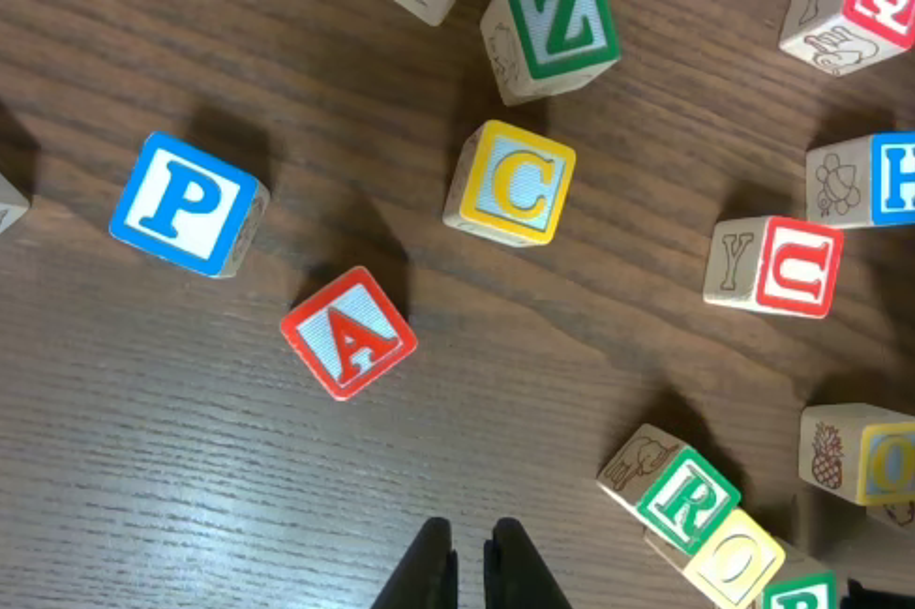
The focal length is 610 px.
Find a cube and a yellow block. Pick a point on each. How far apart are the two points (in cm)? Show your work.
Cube: at (775, 253), depth ~ 19.8 cm
Yellow block: at (737, 561), depth ~ 20.8 cm
Offset in the image plane ~ 10.4 cm
Depth offset = 20.8 - 19.8 = 1.0 cm
Straight-line distance = sqrt(offset in the image plane**2 + depth offset**2) = sqrt(10.4**2 + 1.0**2) = 10.4 cm
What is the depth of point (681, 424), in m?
0.232
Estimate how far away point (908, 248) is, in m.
0.244
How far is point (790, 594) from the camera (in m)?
0.214
